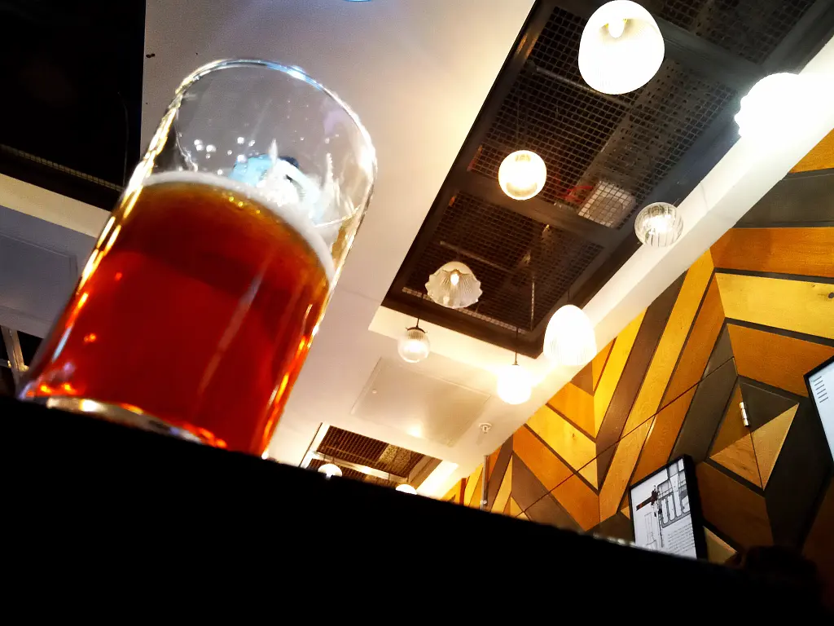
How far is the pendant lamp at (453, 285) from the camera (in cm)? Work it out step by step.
Edges: (425, 285), (480, 285)
Physical size ≈ 23.7 cm
Size in the image = 480 − 425 = 55 px
Focal length ≈ 670 px
Distance from the camera = focal length × physical size ÷ size in the image = 670 × 23.7 ÷ 55 = 288.7 cm
